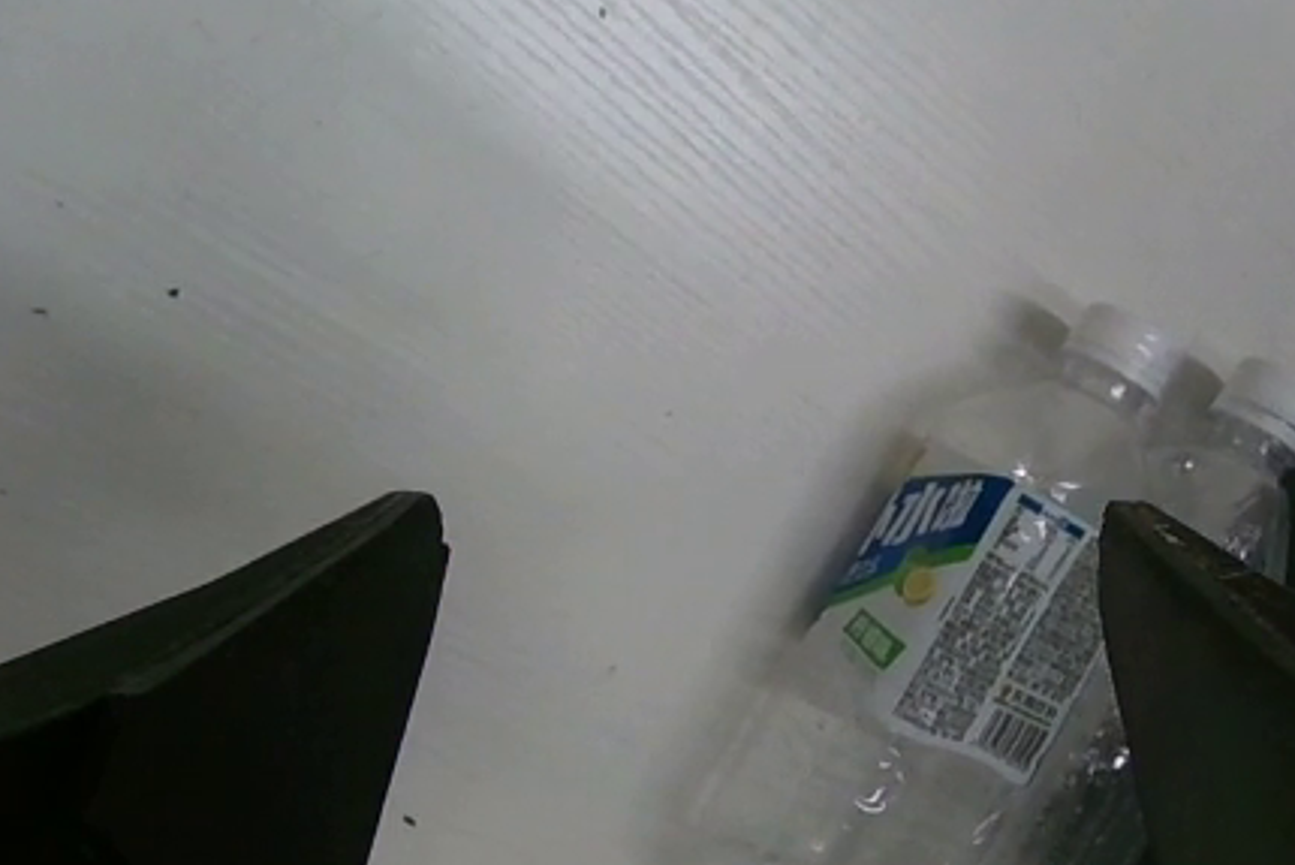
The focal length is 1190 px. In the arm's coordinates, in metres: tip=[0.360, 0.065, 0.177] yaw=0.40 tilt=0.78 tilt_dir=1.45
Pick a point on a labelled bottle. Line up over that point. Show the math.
Labelled bottle: at (920, 703)
Going straight down, the gripper lands at: (493, 321)
Offset right in the image ≈ 0.090 m
Offset up in the image ≈ -0.098 m
Image right, in the arm's axes = (cos(yaw), sin(yaw)) = (cos(0.40), sin(0.40)) = (0.921, 0.389)
Image up, in the arm's axes = (-sin(yaw), cos(yaw)) = (-0.389, 0.921)
Move = offset right * image right + offset up * image up = 0.090 * (0.921, 0.389) + (-0.098) * (-0.389, 0.921) = (0.121, -0.055) m
New position = tip + move = (0.360, 0.065) + (0.121, -0.055) = (0.481, 0.010) m
Distance to move = sqrt(0.121^2 + (-0.055)^2) = 0.133 m
Lined up to begin with (within 0.02 m)? 0.133 >= 0.02, so no
